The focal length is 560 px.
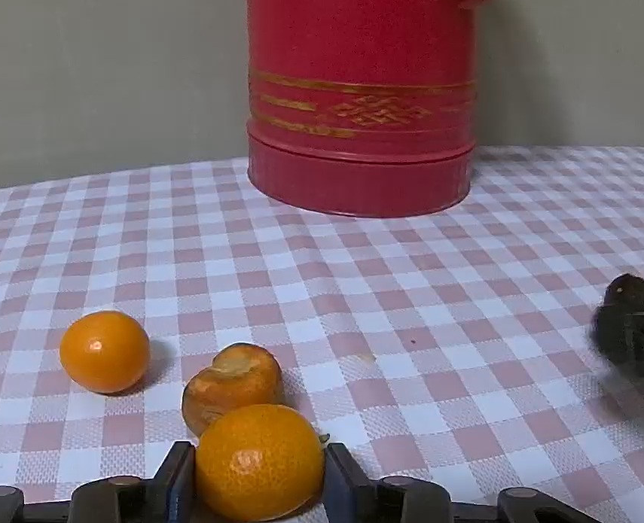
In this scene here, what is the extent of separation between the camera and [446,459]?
17.5cm

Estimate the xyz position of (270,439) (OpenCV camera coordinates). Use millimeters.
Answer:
(-12, 45, 136)

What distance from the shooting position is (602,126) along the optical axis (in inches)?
20.48

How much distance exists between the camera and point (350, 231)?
318 mm

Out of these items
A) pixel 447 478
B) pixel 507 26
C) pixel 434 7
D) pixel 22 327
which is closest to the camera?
pixel 447 478

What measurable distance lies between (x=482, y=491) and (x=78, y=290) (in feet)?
0.668

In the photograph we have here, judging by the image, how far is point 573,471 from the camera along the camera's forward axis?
6.65 inches

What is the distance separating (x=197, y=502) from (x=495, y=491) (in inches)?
3.69

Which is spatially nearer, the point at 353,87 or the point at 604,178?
the point at 353,87

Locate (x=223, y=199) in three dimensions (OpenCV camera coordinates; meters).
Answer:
(-0.062, -0.039, 0.352)

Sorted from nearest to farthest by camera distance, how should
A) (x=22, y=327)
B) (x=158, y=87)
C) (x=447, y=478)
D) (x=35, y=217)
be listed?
1. (x=447, y=478)
2. (x=22, y=327)
3. (x=35, y=217)
4. (x=158, y=87)

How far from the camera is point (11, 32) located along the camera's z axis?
362 mm

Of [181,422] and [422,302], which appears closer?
[181,422]

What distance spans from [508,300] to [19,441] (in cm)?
22.0

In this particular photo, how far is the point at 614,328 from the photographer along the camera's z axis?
213 mm

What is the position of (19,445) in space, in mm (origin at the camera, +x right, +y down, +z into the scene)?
(-105, 63, 168)

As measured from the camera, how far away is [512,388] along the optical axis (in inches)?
8.14

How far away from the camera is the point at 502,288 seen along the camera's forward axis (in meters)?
0.269

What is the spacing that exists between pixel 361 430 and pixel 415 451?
0.020 metres

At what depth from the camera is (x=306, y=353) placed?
22.2 cm

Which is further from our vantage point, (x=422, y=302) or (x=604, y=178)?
(x=604, y=178)

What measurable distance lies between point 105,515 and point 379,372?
0.143 metres

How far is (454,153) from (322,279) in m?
0.129
